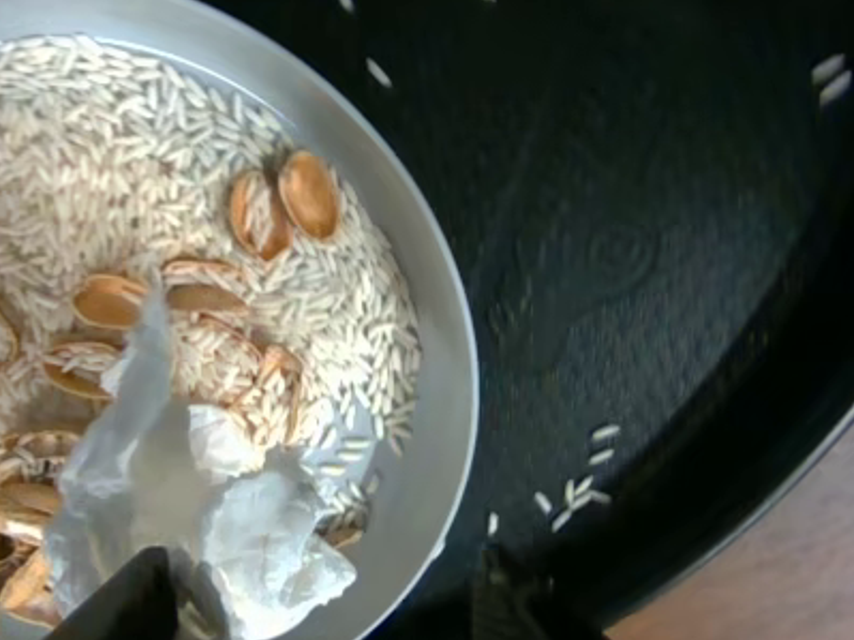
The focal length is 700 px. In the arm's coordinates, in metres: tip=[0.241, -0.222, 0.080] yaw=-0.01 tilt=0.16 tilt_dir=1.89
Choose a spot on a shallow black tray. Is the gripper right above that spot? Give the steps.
Shallow black tray: pixel (709, 232)
Where the gripper would land: (342, 376)
Gap right in the picture ≈ 0.085 m
Gap up in the picture ≈ 0.036 m
Picture right, in the arm's axes = (cos(yaw), sin(yaw)) = (cos(-0.01), sin(-0.01)) = (1.000, -0.010)
Picture up, in the arm's axes = (-sin(yaw), cos(yaw)) = (0.010, 1.000)
Move = gap right × picture right + gap up × picture up = 0.085 × (1.000, -0.010) + 0.036 × (0.010, 1.000) = (0.085, 0.035) m
New position = tip + move = (0.241, -0.222) + (0.085, 0.035) = (0.326, -0.187) m
Length of the move = √(0.085² + 0.035²) = 0.092 m
Lined up (within 0.02 m)? 0.092 ≥ 0.02, so no
